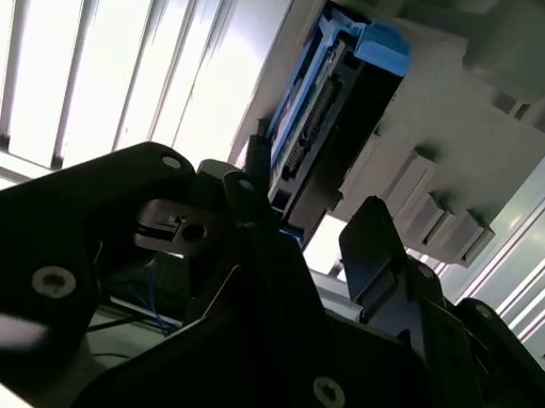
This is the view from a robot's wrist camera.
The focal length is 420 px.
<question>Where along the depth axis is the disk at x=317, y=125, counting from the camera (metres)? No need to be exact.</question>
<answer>The disk at x=317, y=125 sits about 0.14 metres away.</answer>
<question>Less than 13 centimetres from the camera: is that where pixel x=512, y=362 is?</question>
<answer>Yes</answer>
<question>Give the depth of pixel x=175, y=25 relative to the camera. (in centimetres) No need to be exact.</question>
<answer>Looks like 27 centimetres.</answer>
